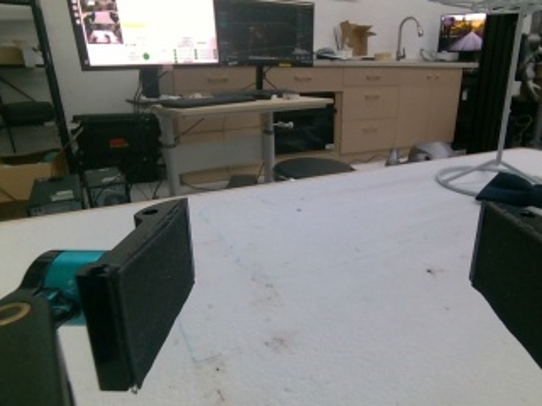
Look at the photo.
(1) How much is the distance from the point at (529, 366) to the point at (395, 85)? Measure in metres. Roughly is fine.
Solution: They're about 2.81 metres apart.
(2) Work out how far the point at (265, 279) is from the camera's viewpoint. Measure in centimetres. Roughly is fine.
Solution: I'd say 25 centimetres.
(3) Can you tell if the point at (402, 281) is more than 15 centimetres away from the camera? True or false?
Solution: true
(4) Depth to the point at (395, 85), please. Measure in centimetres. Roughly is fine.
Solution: Estimated at 268 centimetres.
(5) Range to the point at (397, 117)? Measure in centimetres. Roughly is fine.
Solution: It's 277 centimetres away.
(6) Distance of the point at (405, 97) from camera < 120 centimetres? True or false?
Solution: false
